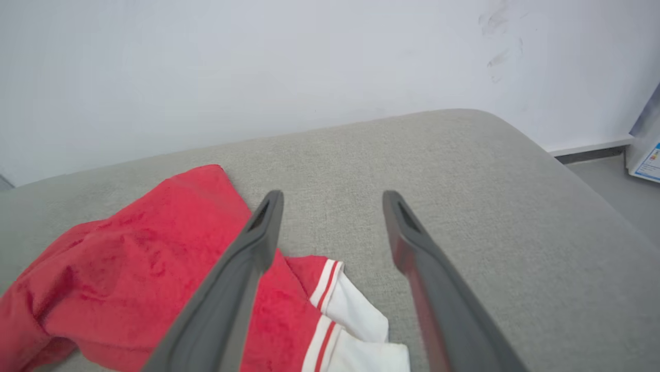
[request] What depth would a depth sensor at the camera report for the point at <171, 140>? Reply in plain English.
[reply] It's roughly 64.6cm from the lens.
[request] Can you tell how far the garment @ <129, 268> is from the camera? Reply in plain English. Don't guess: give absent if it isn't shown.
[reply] Looks like 22.7cm.
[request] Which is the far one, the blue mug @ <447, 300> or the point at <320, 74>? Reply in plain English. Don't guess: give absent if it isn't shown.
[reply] absent
